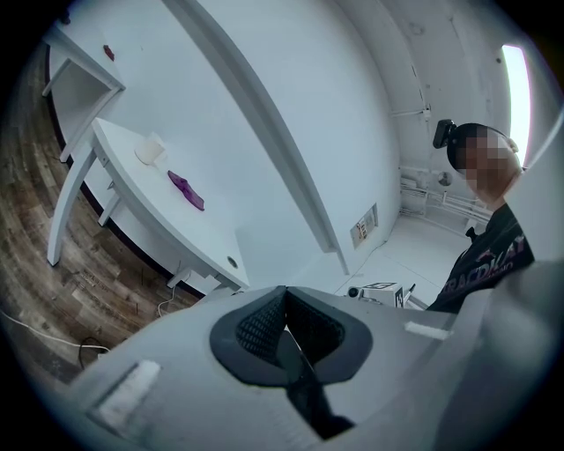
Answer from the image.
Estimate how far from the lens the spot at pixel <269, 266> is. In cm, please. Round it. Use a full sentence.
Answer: In camera coordinates, the spot at pixel <269, 266> has a depth of 124 cm.
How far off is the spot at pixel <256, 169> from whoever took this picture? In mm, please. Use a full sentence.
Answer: The spot at pixel <256, 169> has a depth from the camera of 904 mm.
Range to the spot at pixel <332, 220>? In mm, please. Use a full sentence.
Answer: From the lens, the spot at pixel <332, 220> is about 1195 mm away.
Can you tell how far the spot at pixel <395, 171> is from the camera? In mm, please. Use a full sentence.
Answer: In camera coordinates, the spot at pixel <395, 171> has a depth of 1470 mm.
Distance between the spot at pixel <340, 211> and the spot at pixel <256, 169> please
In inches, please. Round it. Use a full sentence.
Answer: The direct distance between the spot at pixel <340, 211> and the spot at pixel <256, 169> works out to 33 in.
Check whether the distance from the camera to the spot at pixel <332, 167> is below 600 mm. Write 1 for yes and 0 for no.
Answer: 0
